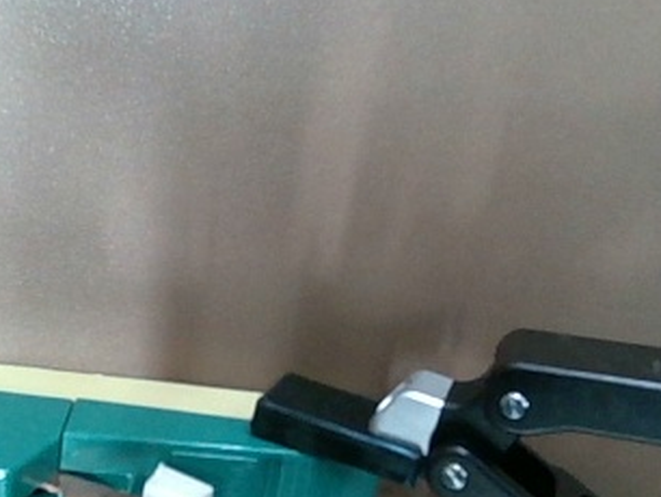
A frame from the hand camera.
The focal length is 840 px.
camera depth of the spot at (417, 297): 20 cm.
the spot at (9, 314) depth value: 18 cm.
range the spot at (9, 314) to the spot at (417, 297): 9 cm.
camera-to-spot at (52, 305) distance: 19 cm.
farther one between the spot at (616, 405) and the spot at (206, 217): The spot at (206, 217).
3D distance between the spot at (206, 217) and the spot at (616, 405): 9 cm.
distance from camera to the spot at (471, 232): 19 cm.
